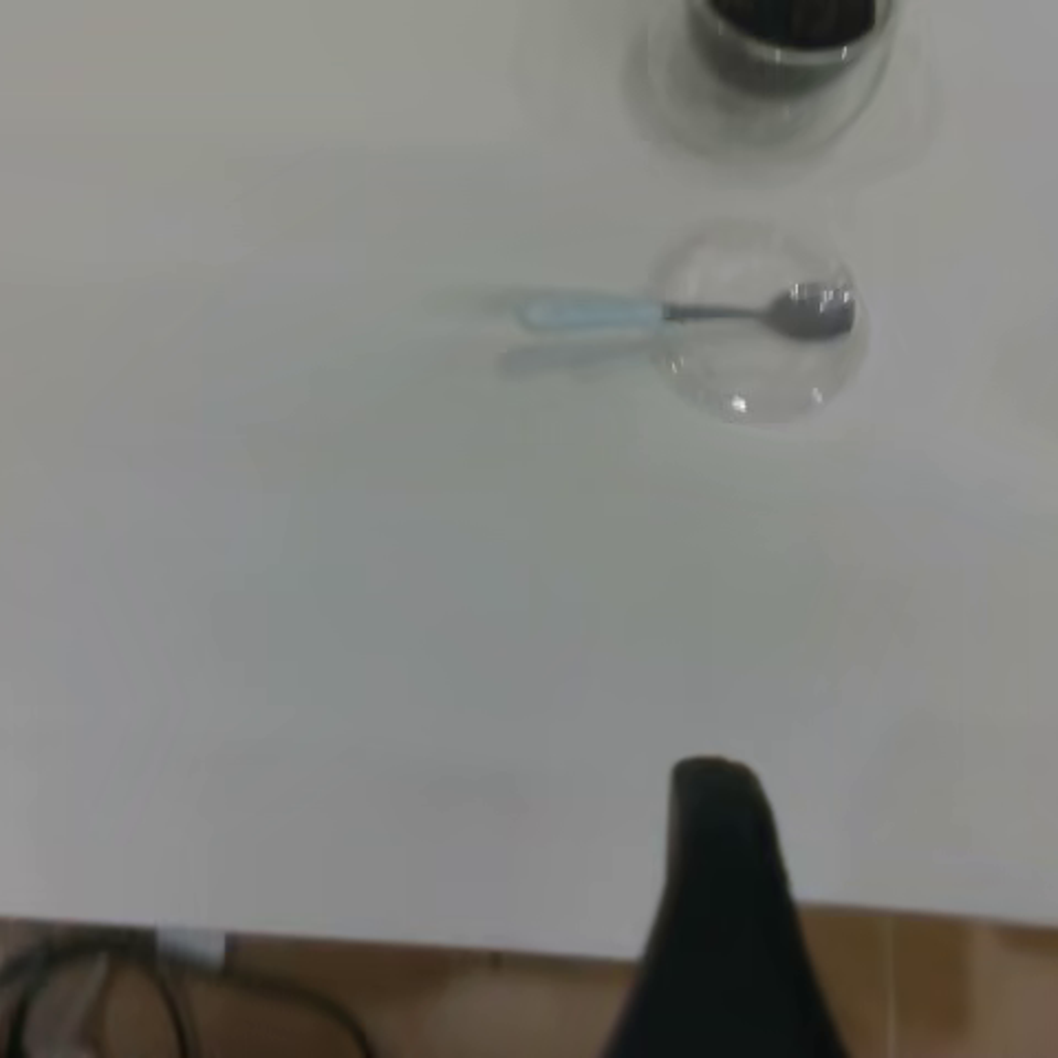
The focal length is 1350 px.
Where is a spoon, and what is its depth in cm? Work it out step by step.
Pixel: (812, 309)
Edges: (519, 311), (856, 311)
Size in the image = 856 - 519 = 337 px
True size ~ 13.9 cm
Depth = focal length * true size / size in the image = 1350 * 13.9 / 337 = 55.7 cm
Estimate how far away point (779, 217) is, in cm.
57.6
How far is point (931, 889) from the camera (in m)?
0.490
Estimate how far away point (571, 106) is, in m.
0.587
